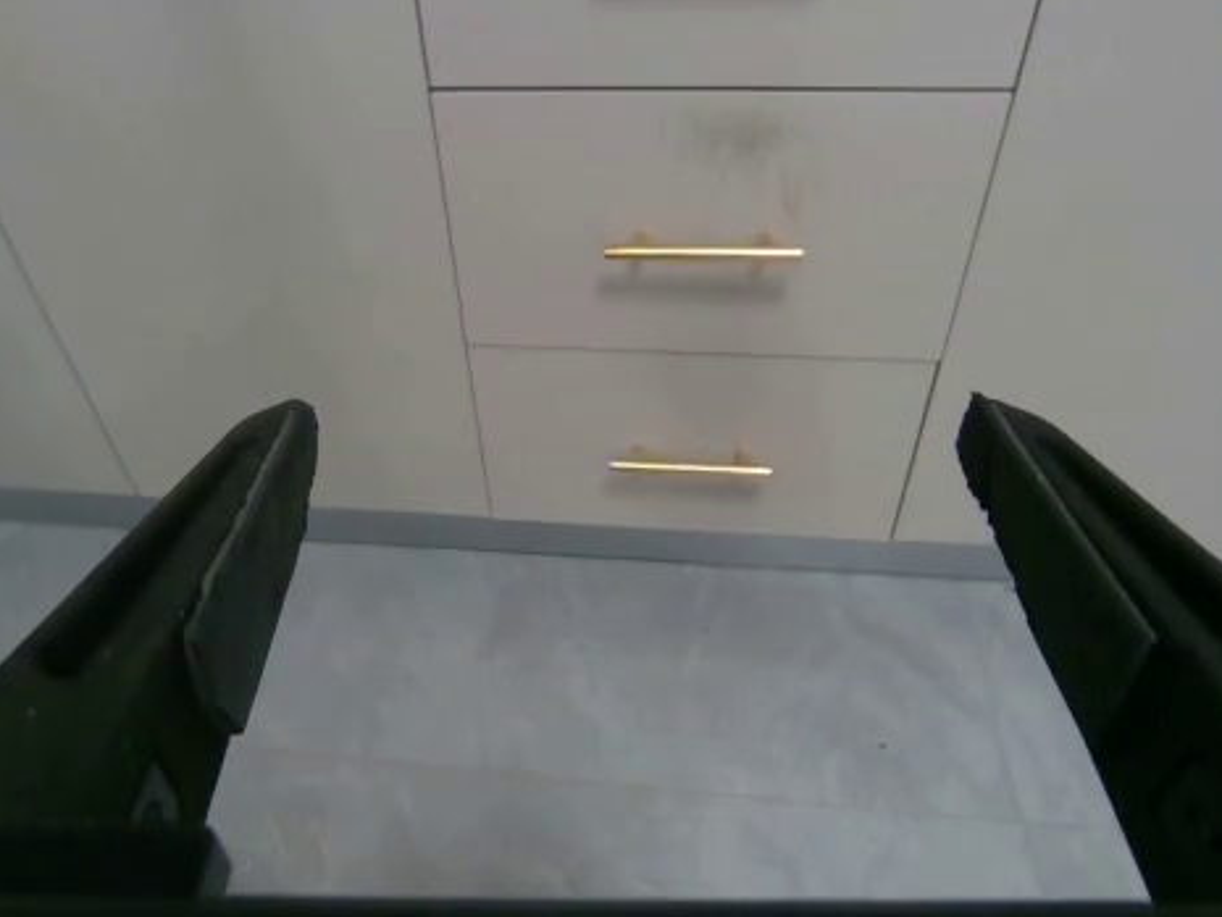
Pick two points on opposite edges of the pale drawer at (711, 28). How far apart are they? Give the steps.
True size ≈ 39.2 cm
Opposite edges: (424, 28), (1028, 28)
Size in pixels = 1028 - 424 = 604 px
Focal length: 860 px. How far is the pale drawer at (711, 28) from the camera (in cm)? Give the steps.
Depth = focal length × true size / size in pixels = 860 × 39.2 / 604 = 55.8 cm
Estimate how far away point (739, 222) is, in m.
0.639
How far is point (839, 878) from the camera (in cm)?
69.2
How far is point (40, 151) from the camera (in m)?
0.676
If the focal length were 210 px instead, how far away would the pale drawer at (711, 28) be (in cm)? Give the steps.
Depth = focal length × true size / size in pixels = 210 × 39.2 / 604 = 13.6 cm
